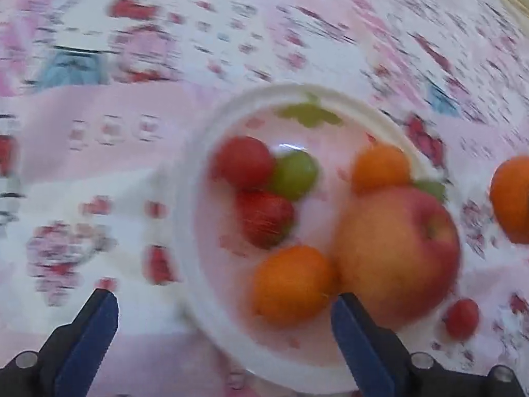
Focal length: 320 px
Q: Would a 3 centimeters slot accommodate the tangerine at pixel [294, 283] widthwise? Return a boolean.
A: false
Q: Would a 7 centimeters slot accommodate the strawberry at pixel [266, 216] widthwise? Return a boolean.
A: true
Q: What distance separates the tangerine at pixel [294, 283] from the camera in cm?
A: roughly 14.7 centimeters
